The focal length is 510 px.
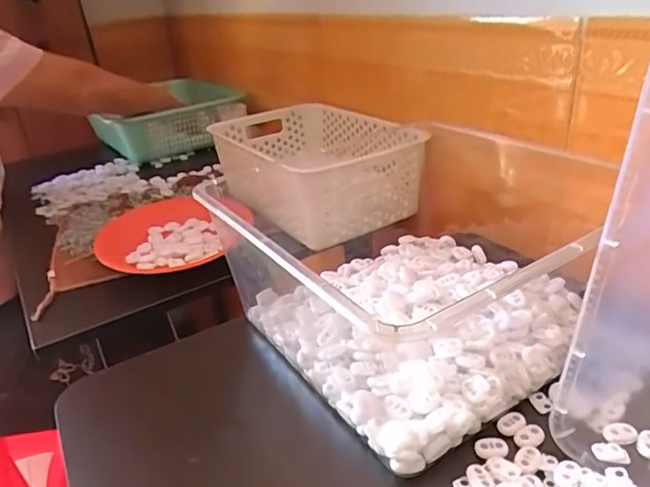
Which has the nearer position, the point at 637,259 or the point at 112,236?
the point at 637,259

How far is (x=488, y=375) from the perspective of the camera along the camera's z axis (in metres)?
0.373

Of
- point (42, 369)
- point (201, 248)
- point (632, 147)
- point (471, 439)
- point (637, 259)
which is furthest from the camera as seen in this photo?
point (42, 369)

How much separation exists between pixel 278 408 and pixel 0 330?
0.563 metres

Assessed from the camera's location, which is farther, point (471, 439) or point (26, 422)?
point (26, 422)

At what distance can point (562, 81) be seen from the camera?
1.809ft

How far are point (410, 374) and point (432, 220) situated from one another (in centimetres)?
35.4

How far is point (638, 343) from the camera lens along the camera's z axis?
0.392 m

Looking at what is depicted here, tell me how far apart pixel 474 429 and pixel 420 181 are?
379 millimetres

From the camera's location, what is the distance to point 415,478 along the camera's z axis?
1.145 feet

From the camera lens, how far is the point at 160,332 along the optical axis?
0.613m

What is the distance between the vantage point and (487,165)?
658mm

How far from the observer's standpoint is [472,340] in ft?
1.345

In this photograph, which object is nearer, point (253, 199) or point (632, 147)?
point (632, 147)

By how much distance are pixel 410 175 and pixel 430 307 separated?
26.9 centimetres

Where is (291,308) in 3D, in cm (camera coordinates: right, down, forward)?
(-3.3, 6.5, 51.2)

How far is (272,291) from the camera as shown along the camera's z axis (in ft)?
1.733

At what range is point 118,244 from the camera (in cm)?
65.4

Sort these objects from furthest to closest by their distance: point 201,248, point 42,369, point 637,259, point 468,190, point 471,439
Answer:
point 42,369 → point 468,190 → point 201,248 → point 471,439 → point 637,259

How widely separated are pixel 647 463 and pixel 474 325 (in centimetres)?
14.5

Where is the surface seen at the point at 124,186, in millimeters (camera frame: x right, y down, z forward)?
(-340, -97, 871)

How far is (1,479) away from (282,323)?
650mm

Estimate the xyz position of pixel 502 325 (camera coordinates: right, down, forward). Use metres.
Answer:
(0.143, 0.066, 0.414)
